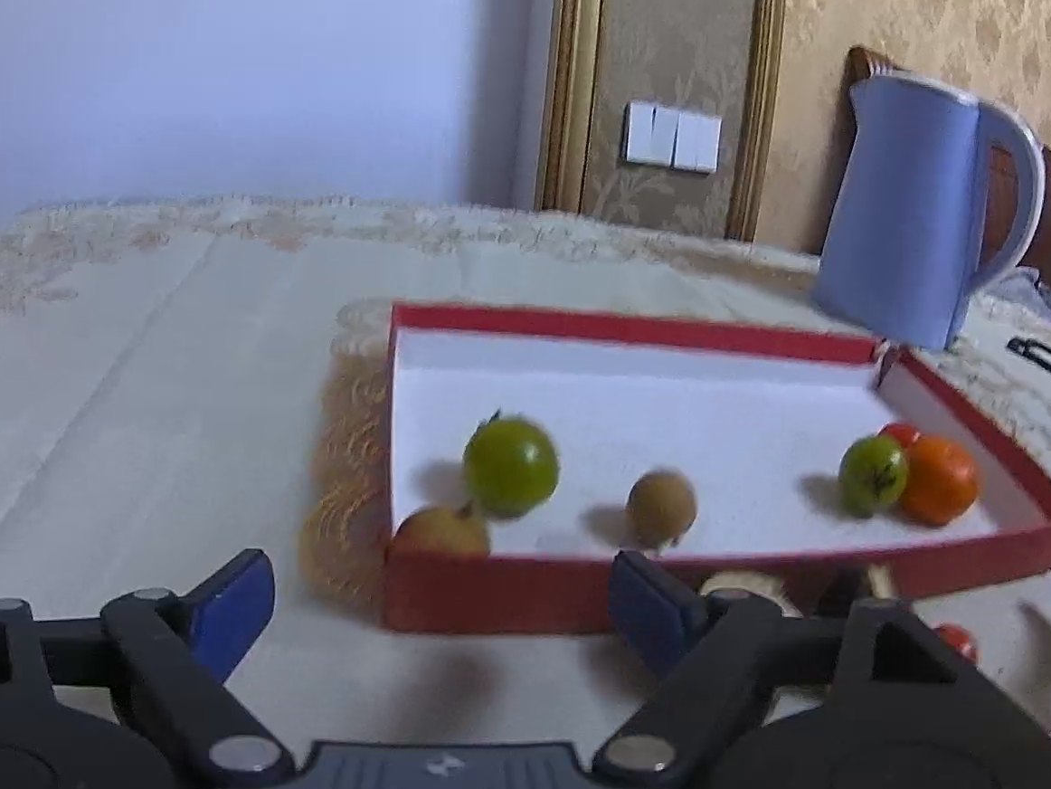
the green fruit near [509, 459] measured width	34 mm
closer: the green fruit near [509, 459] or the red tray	the green fruit
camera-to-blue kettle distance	466 mm
